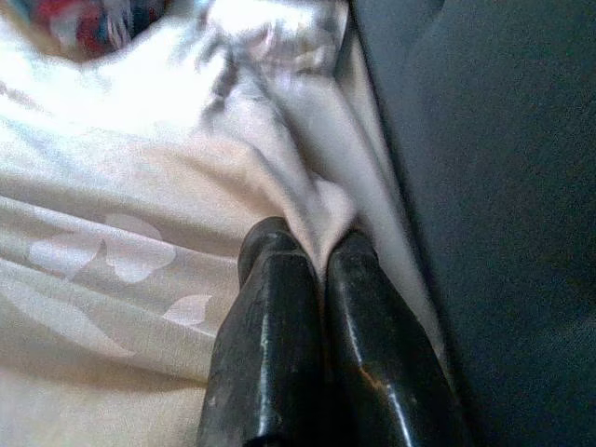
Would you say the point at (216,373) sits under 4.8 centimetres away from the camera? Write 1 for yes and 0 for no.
0
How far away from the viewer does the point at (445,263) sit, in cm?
~28.9 centimetres
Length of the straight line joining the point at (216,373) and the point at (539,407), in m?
~0.192 metres
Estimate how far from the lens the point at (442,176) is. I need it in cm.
~28.6 centimetres
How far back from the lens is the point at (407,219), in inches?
~13.5 inches
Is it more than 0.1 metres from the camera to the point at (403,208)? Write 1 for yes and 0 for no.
1
